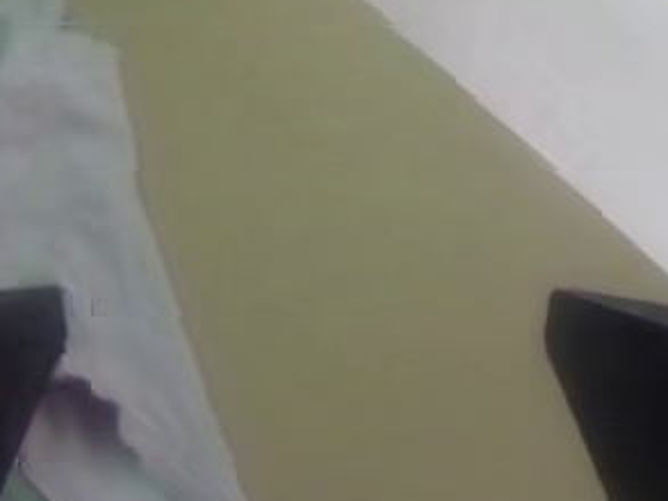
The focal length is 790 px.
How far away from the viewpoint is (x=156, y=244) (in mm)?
457

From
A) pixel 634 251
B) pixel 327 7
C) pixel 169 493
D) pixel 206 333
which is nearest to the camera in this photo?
pixel 169 493

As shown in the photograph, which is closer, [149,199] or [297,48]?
[149,199]

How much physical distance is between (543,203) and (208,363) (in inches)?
10.23

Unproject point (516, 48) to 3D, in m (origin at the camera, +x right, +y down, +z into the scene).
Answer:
(0.168, -0.181, 0.686)

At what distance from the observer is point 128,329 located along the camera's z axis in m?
0.410

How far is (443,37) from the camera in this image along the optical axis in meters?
0.758

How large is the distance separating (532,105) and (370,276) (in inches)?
12.29

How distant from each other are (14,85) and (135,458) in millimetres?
232

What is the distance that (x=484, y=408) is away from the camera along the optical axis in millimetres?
432

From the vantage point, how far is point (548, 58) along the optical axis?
0.657 metres

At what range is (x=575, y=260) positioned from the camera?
0.508 m

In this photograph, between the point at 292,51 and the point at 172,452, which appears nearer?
the point at 172,452

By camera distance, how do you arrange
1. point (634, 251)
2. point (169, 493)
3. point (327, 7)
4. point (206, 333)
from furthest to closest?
point (327, 7) → point (634, 251) → point (206, 333) → point (169, 493)

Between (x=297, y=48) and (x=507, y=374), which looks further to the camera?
(x=297, y=48)

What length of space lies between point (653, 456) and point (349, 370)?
0.354m

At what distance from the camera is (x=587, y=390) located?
10.0cm

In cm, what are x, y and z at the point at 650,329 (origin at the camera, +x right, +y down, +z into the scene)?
(3.5, 1.0, 8.3)

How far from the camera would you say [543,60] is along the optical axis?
0.664 metres

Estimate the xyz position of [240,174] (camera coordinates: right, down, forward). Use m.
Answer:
(-0.060, -0.049, 0.505)

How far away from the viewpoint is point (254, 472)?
0.388 metres

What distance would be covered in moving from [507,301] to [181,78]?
27.7 cm

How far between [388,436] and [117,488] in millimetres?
143
